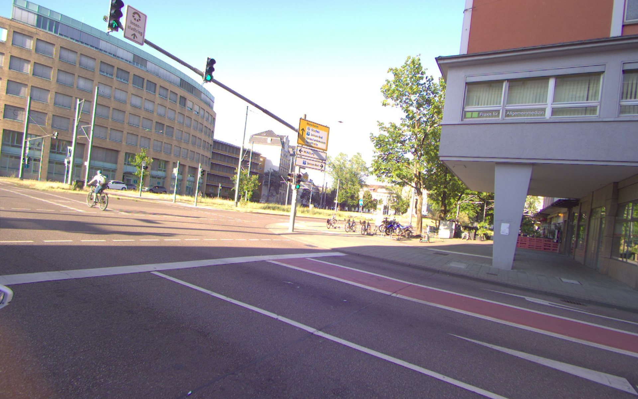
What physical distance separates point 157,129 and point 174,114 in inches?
224

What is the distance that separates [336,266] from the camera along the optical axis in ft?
30.6

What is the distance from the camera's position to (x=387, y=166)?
27.4m

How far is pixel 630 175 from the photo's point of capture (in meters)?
12.4

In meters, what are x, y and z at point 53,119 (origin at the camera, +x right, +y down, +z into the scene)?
(-42.65, -13.56, 52.27)

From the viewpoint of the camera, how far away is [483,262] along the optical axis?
47.1 feet

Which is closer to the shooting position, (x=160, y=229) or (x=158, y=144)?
(x=160, y=229)

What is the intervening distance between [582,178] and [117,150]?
2645 inches

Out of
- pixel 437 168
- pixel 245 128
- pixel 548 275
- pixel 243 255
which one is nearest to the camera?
pixel 243 255

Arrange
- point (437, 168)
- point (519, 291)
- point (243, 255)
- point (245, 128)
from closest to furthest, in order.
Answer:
1. point (243, 255)
2. point (519, 291)
3. point (437, 168)
4. point (245, 128)

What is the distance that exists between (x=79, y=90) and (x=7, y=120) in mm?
10550

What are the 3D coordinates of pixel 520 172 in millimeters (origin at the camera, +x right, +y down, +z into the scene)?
(7766, -1360, 12726)

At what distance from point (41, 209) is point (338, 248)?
11404 mm

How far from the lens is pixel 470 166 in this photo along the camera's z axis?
1448 centimetres

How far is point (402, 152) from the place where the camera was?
27445mm

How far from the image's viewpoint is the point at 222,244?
10.2 m

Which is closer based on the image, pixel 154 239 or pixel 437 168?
pixel 154 239

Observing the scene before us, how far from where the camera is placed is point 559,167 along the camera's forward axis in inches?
497

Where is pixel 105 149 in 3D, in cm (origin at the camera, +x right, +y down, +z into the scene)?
(-3842, -1008, 5872)

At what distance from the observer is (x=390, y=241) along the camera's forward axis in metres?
21.4

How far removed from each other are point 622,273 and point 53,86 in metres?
69.8

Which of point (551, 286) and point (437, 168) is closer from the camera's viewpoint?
point (551, 286)

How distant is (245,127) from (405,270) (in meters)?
31.8
